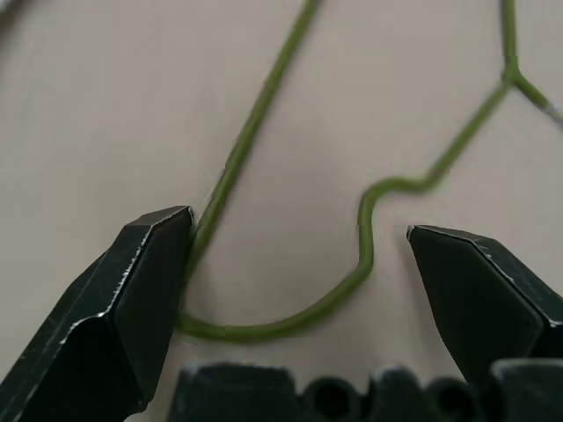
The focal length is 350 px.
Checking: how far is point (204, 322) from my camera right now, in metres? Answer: around 0.092 m
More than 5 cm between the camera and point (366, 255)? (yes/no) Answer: yes
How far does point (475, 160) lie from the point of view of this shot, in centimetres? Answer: around 12.2 cm
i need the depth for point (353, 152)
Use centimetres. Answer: around 11.4 cm
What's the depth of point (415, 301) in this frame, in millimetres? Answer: around 101 mm
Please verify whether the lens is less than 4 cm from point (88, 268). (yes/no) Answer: no
